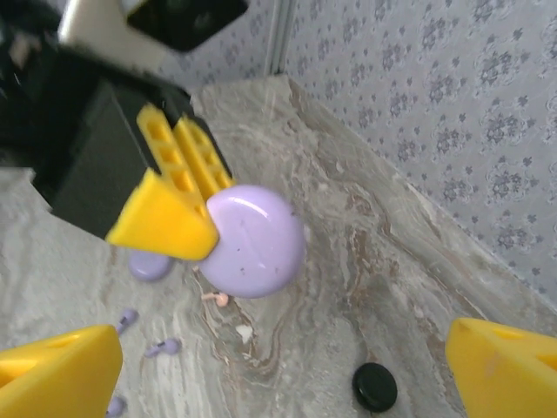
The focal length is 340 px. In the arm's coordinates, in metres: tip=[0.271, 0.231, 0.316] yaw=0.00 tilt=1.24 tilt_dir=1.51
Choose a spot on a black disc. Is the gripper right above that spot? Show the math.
Black disc: at (374, 385)
Where the gripper would land: below the picture
Error right in the picture ≈ 0.151 m
Error up in the picture ≈ 0.083 m
Picture right, in the arm's axes = (cos(yaw), sin(yaw)) = (cos(0.00), sin(0.00)) = (1.000, 0.000)
Picture up, in the arm's axes = (-sin(yaw), cos(yaw)) = (0.000, 1.000)
Move = error right × picture right + error up × picture up = 0.151 × (1.000, 0.000) + 0.083 × (0.000, 1.000) = (0.151, 0.083) m
New position = tip + move = (0.271, 0.231) + (0.151, 0.083) = (0.422, 0.314) m
Distance to move = √(0.151² + 0.083²) = 0.172 m
Lined up (within 0.02 m)? 0.172 ≥ 0.02, so no
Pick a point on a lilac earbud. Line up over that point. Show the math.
Lilac earbud: at (171, 346)
Where the gripper would land: below the picture
Error right in the picture ≈ -0.069 m
Error up in the picture ≈ 0.114 m
Picture right, in the arm's axes = (cos(yaw), sin(yaw)) = (cos(0.00), sin(0.00)) = (1.000, 0.000)
Picture up, in the arm's axes = (-sin(yaw), cos(yaw)) = (0.000, 1.000)
Move = error right × picture right + error up × picture up = -0.069 × (1.000, 0.000) + 0.114 × (0.000, 1.000) = (-0.069, 0.114) m
New position = tip + move = (0.271, 0.231) + (-0.069, 0.114) = (0.202, 0.345) m
Distance to move = √((-0.069)² + 0.114²) = 0.133 m
Lined up already (within 0.02 m)? 0.133 ≥ 0.02, so no
